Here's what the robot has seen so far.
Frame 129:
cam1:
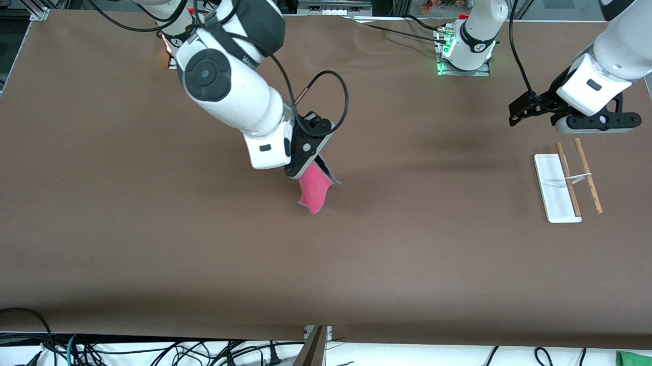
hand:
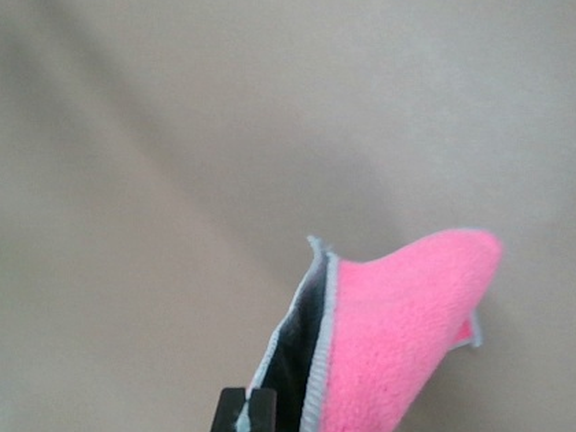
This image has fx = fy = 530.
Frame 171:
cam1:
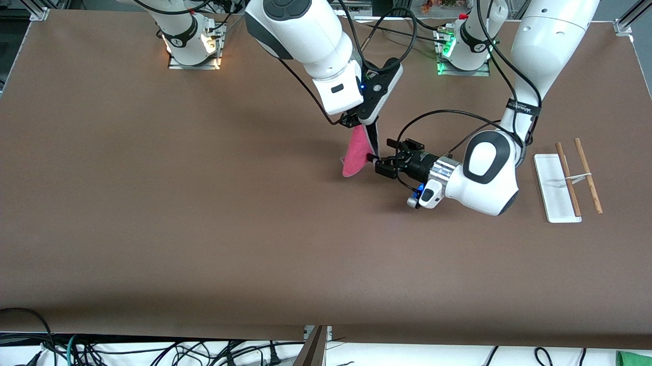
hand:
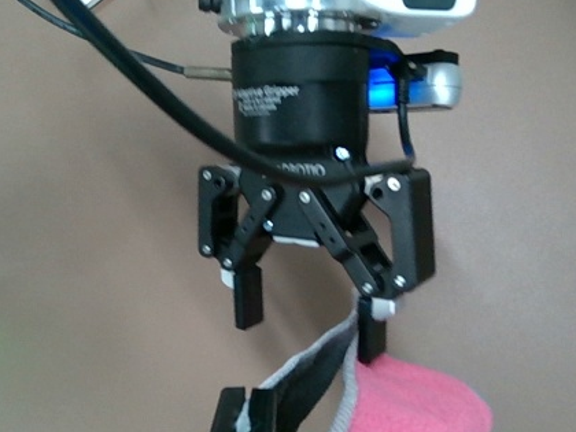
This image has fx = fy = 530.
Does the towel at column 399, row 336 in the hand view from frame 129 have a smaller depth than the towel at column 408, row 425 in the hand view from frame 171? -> yes
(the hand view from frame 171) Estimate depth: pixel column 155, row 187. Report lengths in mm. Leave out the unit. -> 635
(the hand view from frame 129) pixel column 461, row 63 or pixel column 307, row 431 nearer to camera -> pixel column 307, row 431
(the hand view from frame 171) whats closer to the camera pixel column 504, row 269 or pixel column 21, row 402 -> pixel column 504, row 269
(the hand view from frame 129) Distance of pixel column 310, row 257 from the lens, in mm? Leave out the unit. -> 513
